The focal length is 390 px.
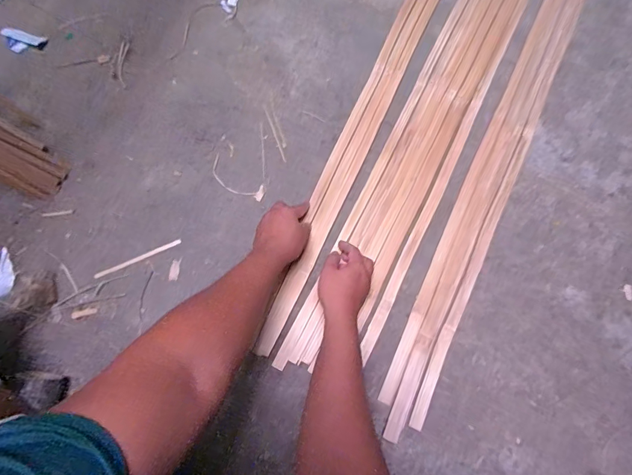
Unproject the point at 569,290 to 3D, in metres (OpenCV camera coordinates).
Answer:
(0.446, 0.093, 0.684)

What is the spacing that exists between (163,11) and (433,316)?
0.809 meters

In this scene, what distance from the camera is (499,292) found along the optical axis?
0.677m

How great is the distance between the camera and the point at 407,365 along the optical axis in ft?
2.076

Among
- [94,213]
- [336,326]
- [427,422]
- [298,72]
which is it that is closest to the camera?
[336,326]

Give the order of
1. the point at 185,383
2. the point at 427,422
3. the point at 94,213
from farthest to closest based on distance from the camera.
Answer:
the point at 94,213 > the point at 427,422 > the point at 185,383

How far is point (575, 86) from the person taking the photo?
793 mm

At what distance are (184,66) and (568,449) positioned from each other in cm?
96.1

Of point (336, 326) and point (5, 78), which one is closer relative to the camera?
point (336, 326)

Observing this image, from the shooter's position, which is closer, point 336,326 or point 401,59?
point 336,326

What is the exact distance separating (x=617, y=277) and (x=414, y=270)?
367 mm

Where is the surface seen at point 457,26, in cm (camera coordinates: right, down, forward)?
(30.0, -44.6, 82.3)

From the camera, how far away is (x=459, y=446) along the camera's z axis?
2.024 ft

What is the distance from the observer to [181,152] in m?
0.728

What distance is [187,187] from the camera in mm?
714

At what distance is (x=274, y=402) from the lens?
61.7cm

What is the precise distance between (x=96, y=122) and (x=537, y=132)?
0.856 m

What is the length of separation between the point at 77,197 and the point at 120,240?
4.54 inches

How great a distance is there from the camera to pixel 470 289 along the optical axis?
67.3 cm

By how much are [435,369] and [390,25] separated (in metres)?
0.688

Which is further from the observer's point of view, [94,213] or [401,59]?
[401,59]

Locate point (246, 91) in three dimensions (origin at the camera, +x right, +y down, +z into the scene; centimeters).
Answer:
(-13.7, -28.9, 76.9)

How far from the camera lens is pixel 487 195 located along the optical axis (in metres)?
0.723
